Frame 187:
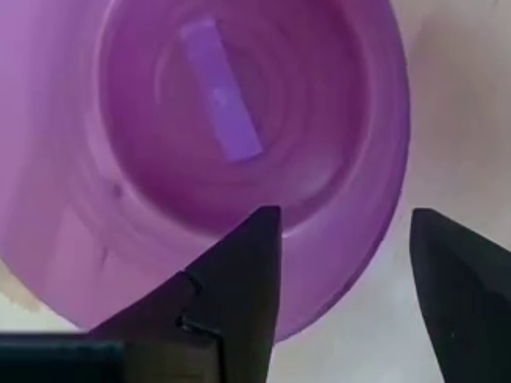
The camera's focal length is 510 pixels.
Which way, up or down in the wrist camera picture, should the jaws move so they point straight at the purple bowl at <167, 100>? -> up
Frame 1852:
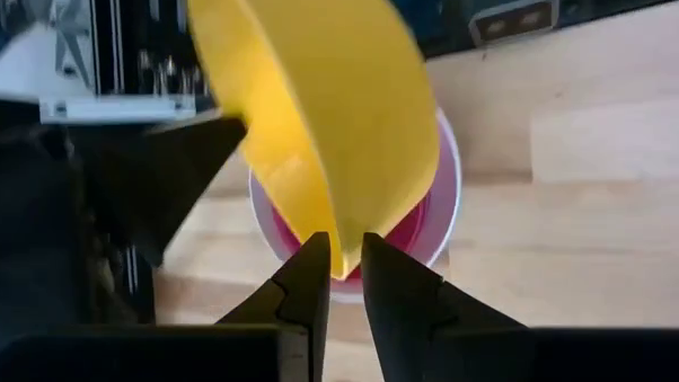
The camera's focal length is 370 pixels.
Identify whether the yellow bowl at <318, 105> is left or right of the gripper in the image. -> left
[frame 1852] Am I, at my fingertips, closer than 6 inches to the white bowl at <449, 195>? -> yes
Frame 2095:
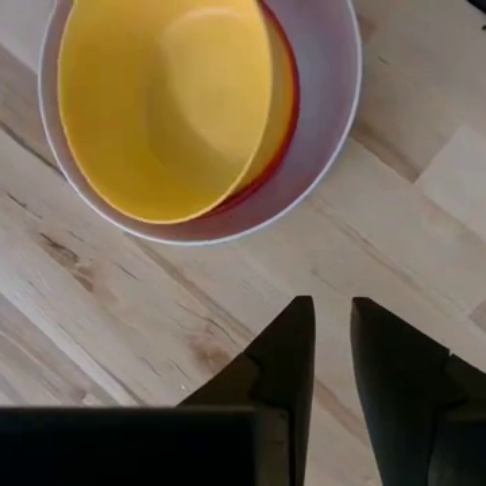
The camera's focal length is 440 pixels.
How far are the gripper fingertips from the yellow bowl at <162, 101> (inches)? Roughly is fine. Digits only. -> 7
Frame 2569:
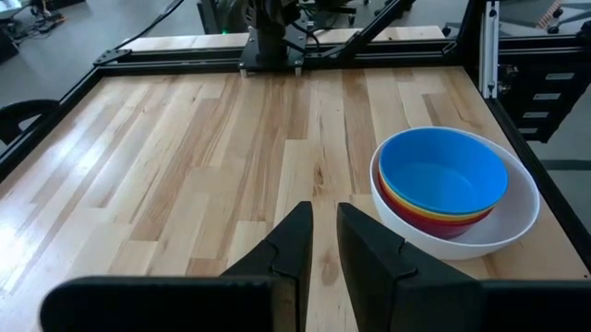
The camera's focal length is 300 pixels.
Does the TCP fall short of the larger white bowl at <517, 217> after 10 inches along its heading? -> no
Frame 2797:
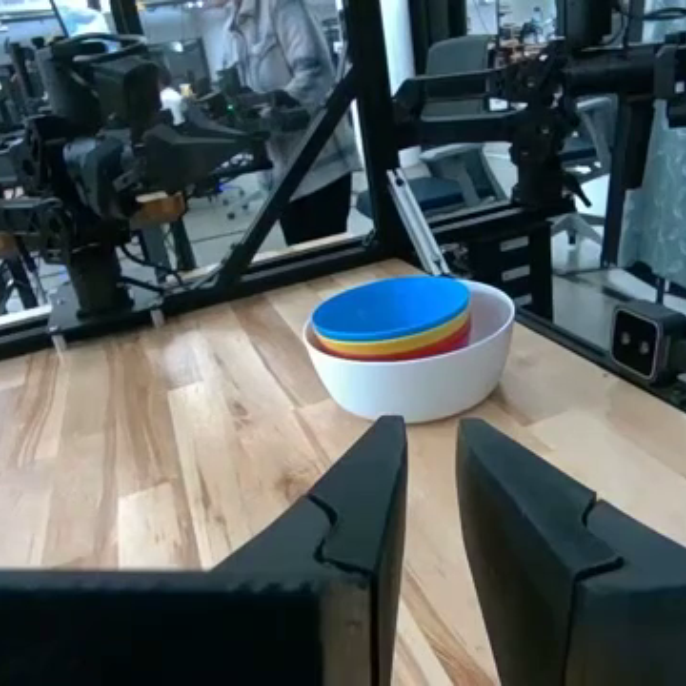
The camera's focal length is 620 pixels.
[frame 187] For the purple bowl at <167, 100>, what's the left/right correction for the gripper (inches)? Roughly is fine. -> left 2
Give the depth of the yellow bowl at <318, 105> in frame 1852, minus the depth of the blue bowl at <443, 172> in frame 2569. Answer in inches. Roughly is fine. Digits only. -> -10
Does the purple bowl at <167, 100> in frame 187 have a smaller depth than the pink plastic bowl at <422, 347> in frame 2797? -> yes
